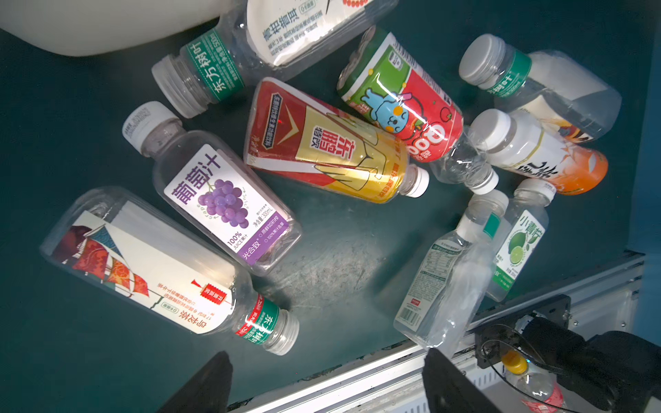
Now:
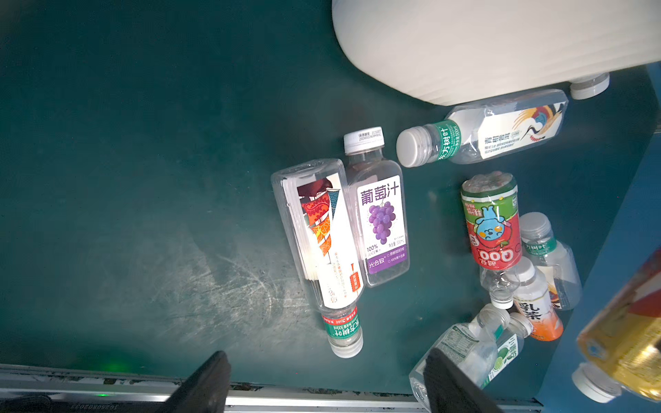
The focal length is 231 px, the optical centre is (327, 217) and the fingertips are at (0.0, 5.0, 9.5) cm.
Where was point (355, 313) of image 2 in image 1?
[258, 314]
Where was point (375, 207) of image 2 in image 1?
[205, 196]
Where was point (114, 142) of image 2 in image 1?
out of view
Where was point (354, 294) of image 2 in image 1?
[224, 306]
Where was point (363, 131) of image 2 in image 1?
[125, 126]
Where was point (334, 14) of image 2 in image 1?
out of view
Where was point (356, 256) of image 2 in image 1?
[194, 270]
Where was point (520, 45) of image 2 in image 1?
out of view
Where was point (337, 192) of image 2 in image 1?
[102, 230]
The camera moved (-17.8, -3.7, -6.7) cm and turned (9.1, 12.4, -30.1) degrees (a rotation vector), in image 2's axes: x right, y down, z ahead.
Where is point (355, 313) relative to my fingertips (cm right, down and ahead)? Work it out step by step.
Match in image 1: (258, 314)
Lens distortion: small
With the camera's turn undone = (258, 314) rotated by (-9.1, -12.4, 30.1) degrees = (133, 301)
Disparity in x = 133 - 355 = -222 px
Pixels from centre = 133 - 327 = -194 px
Depth = (focal length × move right - pixels from centre × move ahead) / disparity = (231 × (-17.8) - (-194) × (-6.7)) / (-222) = (-4111.8 - 1299.8) / (-222) = -5411.6 / (-222) = 24.4 cm
Right of the camera ≈ 3.0 cm
Down from the camera ≈ 9.4 cm
From the fingertips = (right, down, depth) - fingertips = (3.0, 9.4, 24.4) - (0.0, 5.0, 9.5) = (3.0, 4.4, 14.9) cm
Between the fingers? no
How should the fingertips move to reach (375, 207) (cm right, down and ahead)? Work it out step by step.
Match in image 1: (205, 196)
Lens distortion: small
With the camera's turn undone = (205, 196) rotated by (-9.1, -12.4, 30.1) degrees = (161, 152)
Disparity in x = 161 - 375 = -214 px
Pixels from centre = 161 - 327 = -166 px
Depth = (focal length × move right - pixels from centre × move ahead) / disparity = (231 × (-17.8) - (-166) × (-6.7)) / (-214) = (-4111.8 - 1112.2) / (-214) = -5224 / (-214) = 24.4 cm
Right of the camera = (x - centre x) × depth / focal length = (375 - 327) × 24.4 / 231 = 5.1 cm
Down from the camera = (y - centre y) × depth / focal length = (207 - 217) × 24.4 / 231 = -1.1 cm
From the fingertips = (right, down, depth) - fingertips = (5.1, -1.1, 24.4) - (0.0, 5.0, 9.5) = (5.1, -6.1, 14.9) cm
Between the fingers? no
